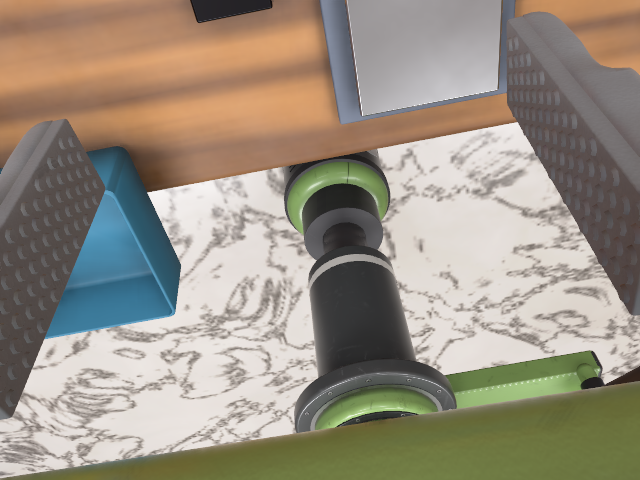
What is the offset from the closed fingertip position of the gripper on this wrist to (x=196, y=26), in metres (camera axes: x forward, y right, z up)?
(0.254, -0.076, 0.114)

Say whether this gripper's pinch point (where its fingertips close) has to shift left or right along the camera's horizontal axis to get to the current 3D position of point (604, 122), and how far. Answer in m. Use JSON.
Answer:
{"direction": "right", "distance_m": 0.053}

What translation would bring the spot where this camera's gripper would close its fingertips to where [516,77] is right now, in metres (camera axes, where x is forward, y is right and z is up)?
(-0.013, 0.051, 0.005)

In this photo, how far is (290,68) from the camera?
1.386 feet

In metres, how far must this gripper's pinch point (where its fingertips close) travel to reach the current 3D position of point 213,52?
0.293

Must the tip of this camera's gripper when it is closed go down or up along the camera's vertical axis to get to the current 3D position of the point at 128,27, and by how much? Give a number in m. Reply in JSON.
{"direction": "up", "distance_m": 0.112}

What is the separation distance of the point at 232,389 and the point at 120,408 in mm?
429

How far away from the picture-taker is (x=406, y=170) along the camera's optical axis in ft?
5.125

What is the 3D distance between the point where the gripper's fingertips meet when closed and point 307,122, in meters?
0.317

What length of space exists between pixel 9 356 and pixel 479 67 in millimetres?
367

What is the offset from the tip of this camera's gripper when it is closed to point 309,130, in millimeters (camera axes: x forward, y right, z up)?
(316, -1, 55)

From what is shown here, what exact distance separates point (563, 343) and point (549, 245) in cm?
54.3

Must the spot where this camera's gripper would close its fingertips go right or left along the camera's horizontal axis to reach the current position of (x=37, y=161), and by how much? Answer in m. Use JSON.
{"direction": "left", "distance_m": 0.054}

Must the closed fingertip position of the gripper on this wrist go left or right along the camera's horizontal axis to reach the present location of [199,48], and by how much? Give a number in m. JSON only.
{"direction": "left", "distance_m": 0.076}

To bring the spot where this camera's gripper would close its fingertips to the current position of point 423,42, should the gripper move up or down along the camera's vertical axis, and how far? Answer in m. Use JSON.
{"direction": "up", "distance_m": 0.099}

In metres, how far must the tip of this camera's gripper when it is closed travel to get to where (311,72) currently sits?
0.298

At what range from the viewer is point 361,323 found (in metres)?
0.633

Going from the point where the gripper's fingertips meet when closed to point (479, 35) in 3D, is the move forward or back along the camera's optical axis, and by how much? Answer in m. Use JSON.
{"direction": "forward", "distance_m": 0.243}

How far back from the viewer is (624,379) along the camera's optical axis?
6.3 centimetres

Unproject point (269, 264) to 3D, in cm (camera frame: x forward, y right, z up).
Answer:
(175.2, -15.2, -7.4)
